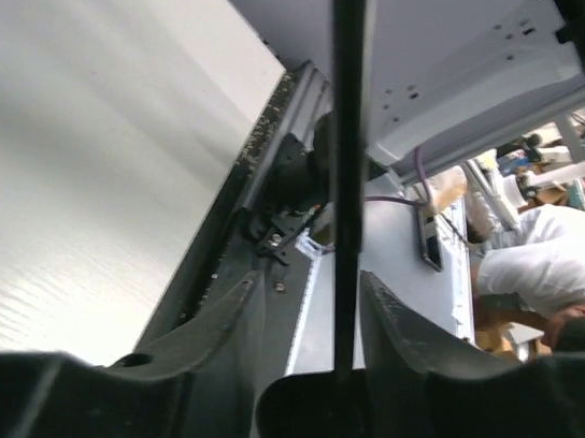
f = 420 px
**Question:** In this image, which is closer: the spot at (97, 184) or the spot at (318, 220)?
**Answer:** The spot at (97, 184), it seems.

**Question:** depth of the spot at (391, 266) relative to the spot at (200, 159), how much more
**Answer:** 21.6 centimeters, approximately.

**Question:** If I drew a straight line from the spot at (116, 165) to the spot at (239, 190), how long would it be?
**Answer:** 14.6 centimeters or so.

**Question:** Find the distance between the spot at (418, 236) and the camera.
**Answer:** I'd estimate 81.2 centimeters.

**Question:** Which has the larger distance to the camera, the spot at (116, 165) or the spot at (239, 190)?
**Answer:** The spot at (239, 190) sits farther back.

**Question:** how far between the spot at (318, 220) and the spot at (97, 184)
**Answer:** approx 28.6 centimeters

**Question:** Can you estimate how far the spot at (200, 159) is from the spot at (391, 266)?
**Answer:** Just about 37.1 centimeters.

